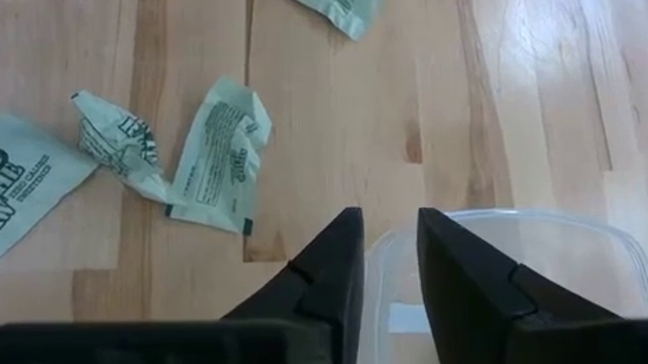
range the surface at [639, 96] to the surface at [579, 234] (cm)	12.6
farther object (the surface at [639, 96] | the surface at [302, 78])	surface at [639, 96]
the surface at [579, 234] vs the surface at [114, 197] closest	surface at [114, 197]
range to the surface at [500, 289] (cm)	6.6
